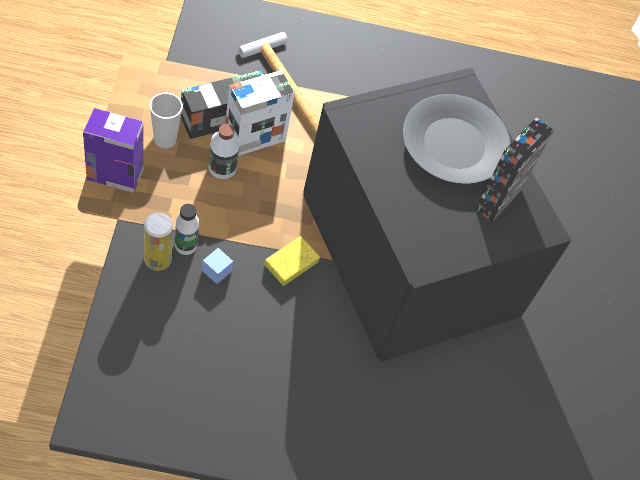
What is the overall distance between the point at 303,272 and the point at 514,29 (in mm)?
1739

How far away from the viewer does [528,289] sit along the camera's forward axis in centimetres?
203.2

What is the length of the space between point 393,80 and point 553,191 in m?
0.431

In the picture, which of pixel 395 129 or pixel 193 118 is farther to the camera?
pixel 193 118

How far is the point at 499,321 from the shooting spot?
2.126 metres

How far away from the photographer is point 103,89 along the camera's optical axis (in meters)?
3.193

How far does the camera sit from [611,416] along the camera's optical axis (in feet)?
6.783

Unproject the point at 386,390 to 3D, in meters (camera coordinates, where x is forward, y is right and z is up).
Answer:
(2.030, 0.125, -0.282)

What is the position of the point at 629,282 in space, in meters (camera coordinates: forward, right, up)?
(2.230, 0.637, -0.087)

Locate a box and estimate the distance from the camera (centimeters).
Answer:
[514,169], 176.7 centimeters

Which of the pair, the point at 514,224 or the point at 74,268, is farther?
the point at 74,268

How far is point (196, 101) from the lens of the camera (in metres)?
2.199

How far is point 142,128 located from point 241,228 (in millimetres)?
279

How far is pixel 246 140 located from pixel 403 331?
0.541 metres

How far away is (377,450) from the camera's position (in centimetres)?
196.7

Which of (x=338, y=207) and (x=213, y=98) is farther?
(x=213, y=98)

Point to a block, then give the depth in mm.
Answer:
(217, 265), 2070 mm

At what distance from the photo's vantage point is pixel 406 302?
1.855m

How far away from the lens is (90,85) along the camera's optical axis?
3193mm
